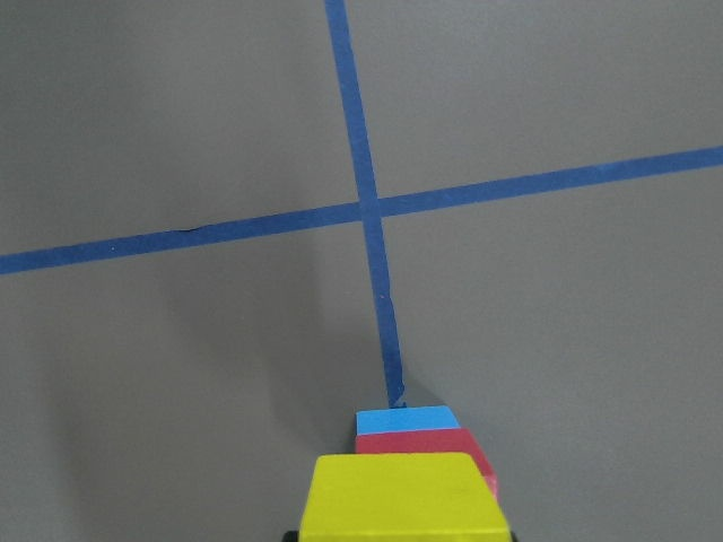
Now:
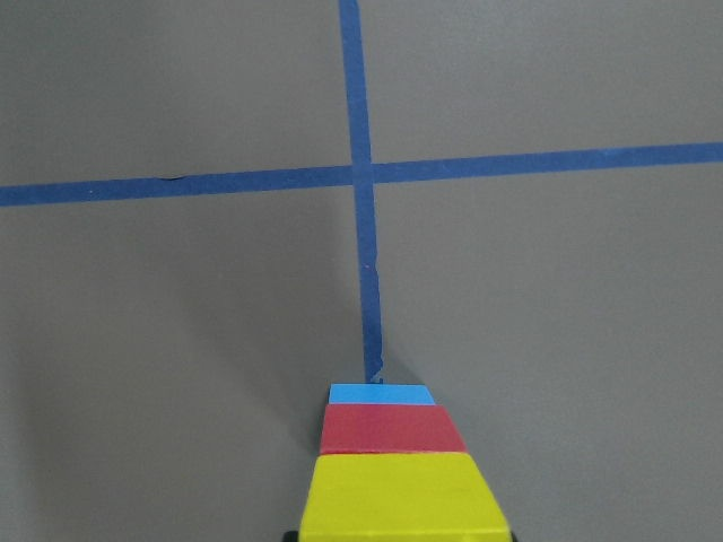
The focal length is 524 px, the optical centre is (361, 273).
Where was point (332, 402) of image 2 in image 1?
[360, 430]
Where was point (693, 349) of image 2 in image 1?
[702, 348]
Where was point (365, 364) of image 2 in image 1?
[388, 389]
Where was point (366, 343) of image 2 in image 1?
[387, 370]
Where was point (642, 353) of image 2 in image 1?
[653, 357]
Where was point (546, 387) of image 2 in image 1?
[563, 397]
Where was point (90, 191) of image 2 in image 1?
[113, 248]
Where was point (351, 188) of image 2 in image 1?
[360, 223]
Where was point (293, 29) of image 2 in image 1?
[292, 78]
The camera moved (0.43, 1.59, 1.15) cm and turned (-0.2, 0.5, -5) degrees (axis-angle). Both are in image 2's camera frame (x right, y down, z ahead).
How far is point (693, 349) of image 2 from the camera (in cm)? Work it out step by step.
Same point in image 1: (702, 348)
Lens distortion: small
Corrected for the turn = (702, 348) rotated by (0.2, -0.5, 5) degrees = (688, 375)
Parallax in y = 375 − 349 = 26 px
Pixels from centre = 375 − 273 = 102 px
Depth = (focal length × move down − pixels from centre × move ahead) ÷ parallax = (524 × 1.59 − 102 × 1.15) ÷ 26 = (833.16 − 117.3) ÷ 26 = 715.86 ÷ 26 = 27.5 cm
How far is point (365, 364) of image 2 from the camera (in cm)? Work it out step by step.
Same point in image 1: (388, 389)
Lens distortion: small
Corrected for the turn = (388, 389) rotated by (0.2, -0.5, 5) degrees = (373, 389)
Parallax in y = 389 − 364 = 25 px
Pixels from centre = 389 − 273 = 116 px
Depth = (focal length × move down − pixels from centre × move ahead) ÷ parallax = (524 × 1.59 − 116 × 1.15) ÷ 25 = (833.16 − 133.4) ÷ 25 = 699.76 ÷ 25 = 28.0 cm
